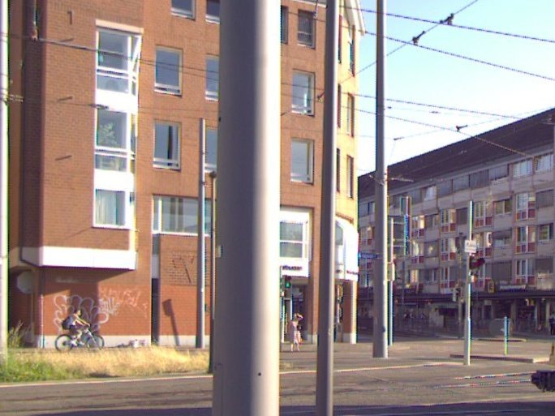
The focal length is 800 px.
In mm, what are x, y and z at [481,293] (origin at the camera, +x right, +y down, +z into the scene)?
(20289, 8074, 77848)

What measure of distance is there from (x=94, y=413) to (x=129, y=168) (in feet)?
85.0

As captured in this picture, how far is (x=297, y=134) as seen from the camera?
40303 mm

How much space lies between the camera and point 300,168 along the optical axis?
49.5m

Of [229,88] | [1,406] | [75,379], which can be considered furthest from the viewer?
[75,379]

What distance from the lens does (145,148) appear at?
36.6 meters

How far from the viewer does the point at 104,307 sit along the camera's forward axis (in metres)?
35.1

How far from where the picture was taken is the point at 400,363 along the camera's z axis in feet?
64.7

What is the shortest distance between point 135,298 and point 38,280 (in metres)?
4.14

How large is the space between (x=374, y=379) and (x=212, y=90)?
1187 centimetres

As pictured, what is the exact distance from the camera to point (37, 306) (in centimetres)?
3397

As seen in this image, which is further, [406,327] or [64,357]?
[406,327]

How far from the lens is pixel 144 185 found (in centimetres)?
3640

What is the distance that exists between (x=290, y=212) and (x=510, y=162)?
43.1 metres

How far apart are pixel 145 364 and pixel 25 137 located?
57.2ft

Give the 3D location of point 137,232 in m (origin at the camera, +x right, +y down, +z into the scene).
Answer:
(-6.13, 1.10, 36.09)

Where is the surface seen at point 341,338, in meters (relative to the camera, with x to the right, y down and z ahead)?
(3.05, 6.05, 38.10)

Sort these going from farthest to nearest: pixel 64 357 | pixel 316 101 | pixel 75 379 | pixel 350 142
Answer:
1. pixel 350 142
2. pixel 64 357
3. pixel 75 379
4. pixel 316 101

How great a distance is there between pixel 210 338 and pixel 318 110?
1.76 m

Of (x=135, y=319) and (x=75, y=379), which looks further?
(x=135, y=319)

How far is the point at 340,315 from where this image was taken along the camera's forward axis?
143 ft

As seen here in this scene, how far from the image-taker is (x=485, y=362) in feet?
66.7

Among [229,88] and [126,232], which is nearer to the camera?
[229,88]
